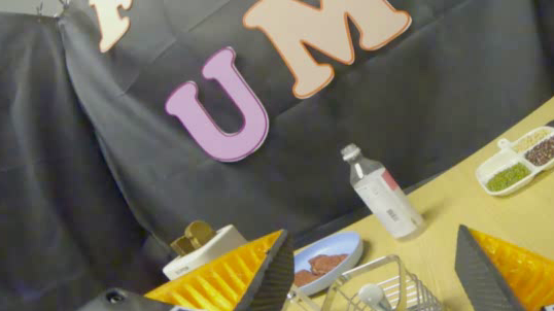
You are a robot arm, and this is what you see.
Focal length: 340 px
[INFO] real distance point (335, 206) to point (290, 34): 53.9 centimeters.
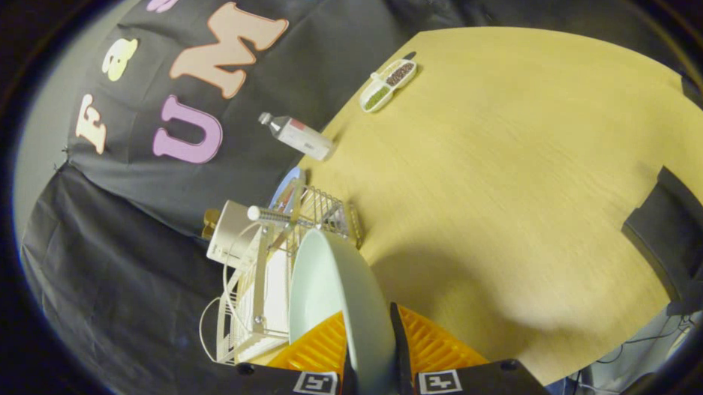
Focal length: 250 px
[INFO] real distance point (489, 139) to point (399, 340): 21.7 centimeters.
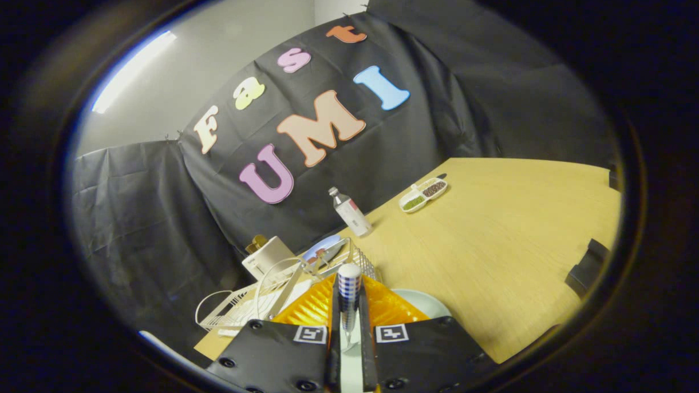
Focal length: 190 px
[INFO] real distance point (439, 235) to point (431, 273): 9.8 centimeters.
